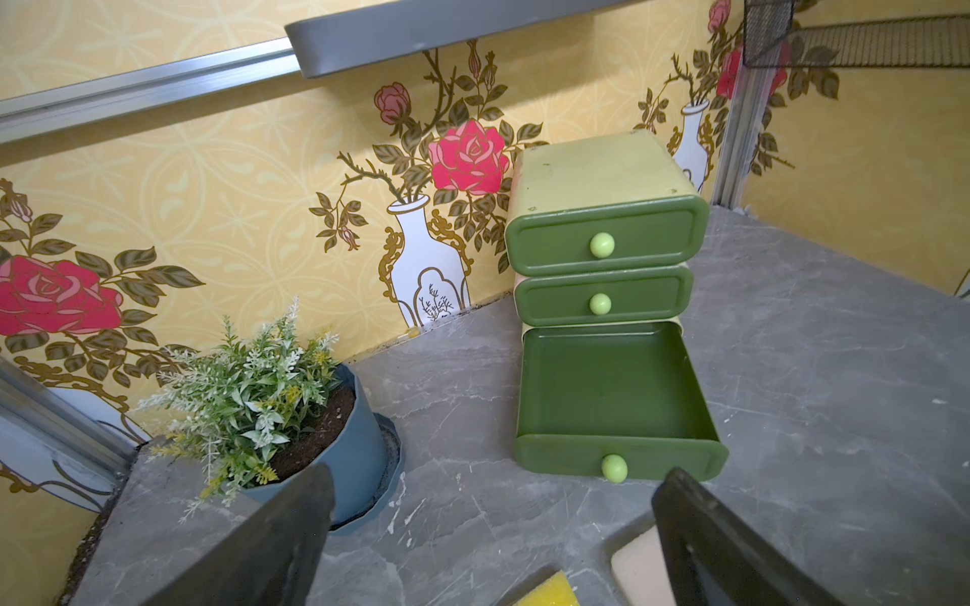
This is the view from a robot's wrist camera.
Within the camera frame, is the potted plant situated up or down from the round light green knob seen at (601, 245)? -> down
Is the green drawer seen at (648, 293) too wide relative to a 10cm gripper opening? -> no
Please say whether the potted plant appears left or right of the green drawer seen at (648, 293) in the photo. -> left
